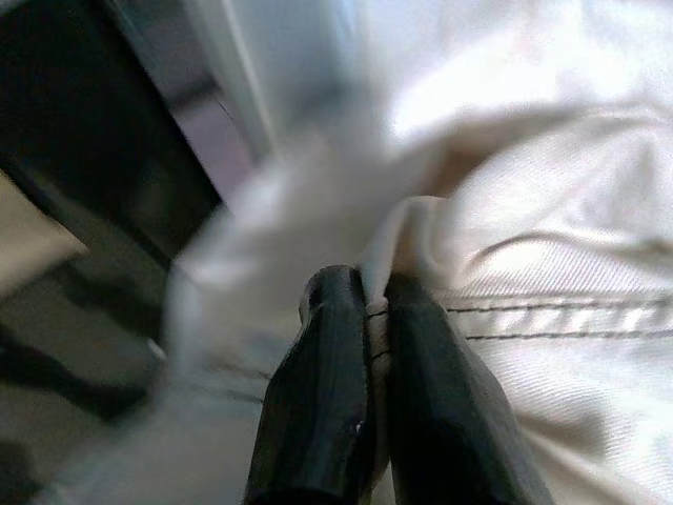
Operator: How far back from the lens is pixel x=456, y=285 in millimetres?
Robot: 90 mm
Operator: What distance separates pixel x=326, y=301 from the camera in millimetres?
Robot: 76 mm
Operator: How far is pixel x=427, y=345 to pixel x=421, y=380 in millimetres?
Robot: 6 mm
